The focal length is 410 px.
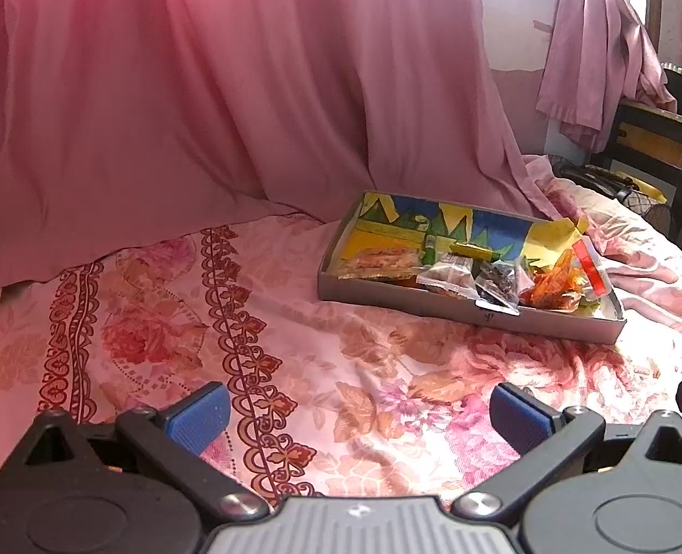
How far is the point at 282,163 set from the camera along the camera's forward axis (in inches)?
24.73

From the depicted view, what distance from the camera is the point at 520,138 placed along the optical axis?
0.885 metres

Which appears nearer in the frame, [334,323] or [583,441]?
[583,441]

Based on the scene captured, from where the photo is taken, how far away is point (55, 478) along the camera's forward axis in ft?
0.184

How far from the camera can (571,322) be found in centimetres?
37.6

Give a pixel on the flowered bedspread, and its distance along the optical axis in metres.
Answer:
(302,345), 0.363 metres

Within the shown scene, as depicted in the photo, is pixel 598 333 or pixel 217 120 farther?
pixel 217 120

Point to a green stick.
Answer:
[429,250]

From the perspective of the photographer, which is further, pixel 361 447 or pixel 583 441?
pixel 361 447

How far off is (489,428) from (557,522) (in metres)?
0.270

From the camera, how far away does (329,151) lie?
67.5cm

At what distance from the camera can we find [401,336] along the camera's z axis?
0.381 metres

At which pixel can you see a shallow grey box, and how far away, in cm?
(549, 315), 37.7 cm

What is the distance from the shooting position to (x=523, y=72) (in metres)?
0.800

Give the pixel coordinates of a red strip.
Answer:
[590,268]

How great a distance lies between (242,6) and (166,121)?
208mm

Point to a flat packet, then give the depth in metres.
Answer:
[379,260], 0.412 metres

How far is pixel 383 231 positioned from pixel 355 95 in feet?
0.839

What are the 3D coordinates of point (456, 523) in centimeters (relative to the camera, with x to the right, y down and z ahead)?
(1.8, 3.9, 5.4)

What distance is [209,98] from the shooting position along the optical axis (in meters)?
0.542

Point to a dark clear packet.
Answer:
(497, 284)

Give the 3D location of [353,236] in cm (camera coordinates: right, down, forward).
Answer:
(1.7, -5.5, 55.7)

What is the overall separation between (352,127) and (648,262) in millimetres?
534
